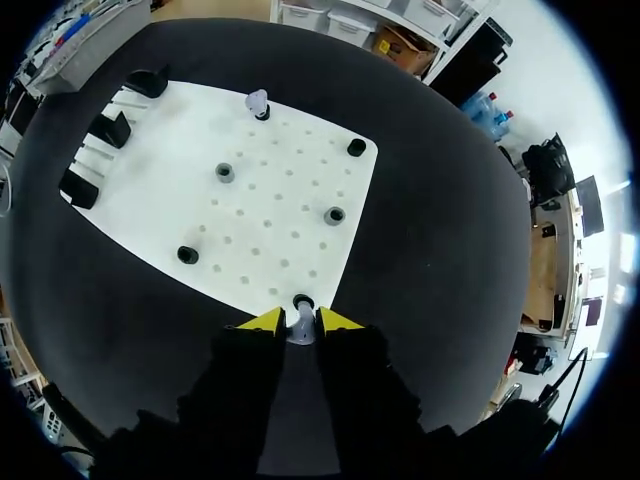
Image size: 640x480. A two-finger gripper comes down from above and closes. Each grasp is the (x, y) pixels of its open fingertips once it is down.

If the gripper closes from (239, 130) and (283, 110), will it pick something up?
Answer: Yes

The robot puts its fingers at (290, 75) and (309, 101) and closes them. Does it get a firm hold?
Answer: No

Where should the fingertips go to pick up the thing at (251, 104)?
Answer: [[233, 127], [285, 108]]

